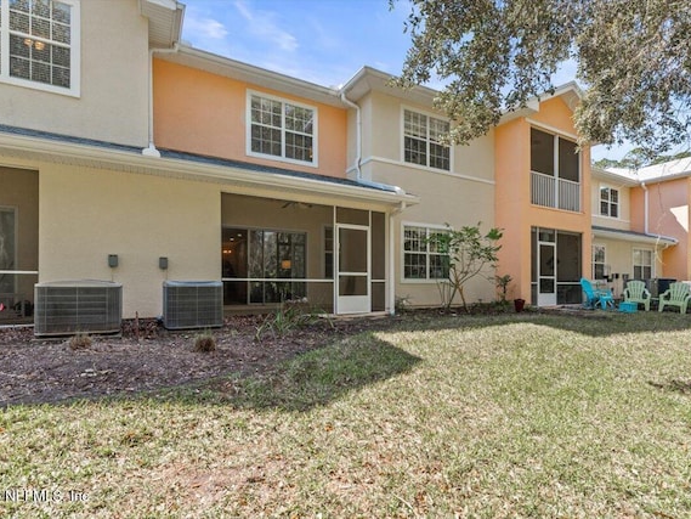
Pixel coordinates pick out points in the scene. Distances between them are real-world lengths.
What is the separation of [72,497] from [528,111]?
1443 cm

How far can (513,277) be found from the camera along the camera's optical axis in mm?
13191

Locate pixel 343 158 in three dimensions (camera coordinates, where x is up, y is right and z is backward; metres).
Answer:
(3.29, -0.08, -12.48)

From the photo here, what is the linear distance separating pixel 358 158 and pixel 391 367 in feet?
26.4

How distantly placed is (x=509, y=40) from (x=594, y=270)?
14.7 metres

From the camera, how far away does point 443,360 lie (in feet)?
18.7

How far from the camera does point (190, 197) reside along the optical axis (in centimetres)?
848

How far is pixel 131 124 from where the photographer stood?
333 inches

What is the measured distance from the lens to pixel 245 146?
425 inches

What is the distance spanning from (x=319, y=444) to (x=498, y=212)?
41.2 feet

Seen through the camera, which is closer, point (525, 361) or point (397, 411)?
point (397, 411)

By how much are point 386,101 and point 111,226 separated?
8297 mm

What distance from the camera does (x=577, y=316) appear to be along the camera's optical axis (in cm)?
1091

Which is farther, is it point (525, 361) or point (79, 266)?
point (79, 266)

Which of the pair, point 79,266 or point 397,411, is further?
point 79,266

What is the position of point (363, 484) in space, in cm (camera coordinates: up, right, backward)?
(-156, 13, -266)

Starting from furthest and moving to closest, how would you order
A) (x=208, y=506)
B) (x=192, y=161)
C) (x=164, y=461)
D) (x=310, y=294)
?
1. (x=310, y=294)
2. (x=192, y=161)
3. (x=164, y=461)
4. (x=208, y=506)

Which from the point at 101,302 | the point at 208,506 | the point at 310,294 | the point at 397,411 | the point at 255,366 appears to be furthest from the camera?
the point at 310,294

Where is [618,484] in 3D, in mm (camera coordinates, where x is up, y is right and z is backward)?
(-1632, 1985, -2789)

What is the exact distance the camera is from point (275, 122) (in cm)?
1131

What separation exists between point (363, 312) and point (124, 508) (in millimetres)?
8617

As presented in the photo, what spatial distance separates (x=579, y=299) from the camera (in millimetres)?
14996

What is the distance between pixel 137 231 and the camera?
798 centimetres
